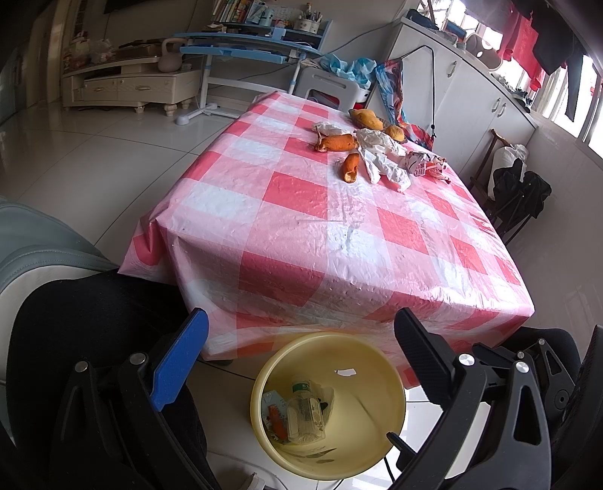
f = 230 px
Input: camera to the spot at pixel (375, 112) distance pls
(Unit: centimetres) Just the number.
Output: 115.9
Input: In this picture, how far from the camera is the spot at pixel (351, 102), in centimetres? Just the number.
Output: 108.1
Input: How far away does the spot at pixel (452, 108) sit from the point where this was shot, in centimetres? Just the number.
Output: 101.0
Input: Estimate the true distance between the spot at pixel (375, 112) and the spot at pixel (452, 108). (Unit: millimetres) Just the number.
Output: 513
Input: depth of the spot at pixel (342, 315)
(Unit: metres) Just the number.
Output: 0.200
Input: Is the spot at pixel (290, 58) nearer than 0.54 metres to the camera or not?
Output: no
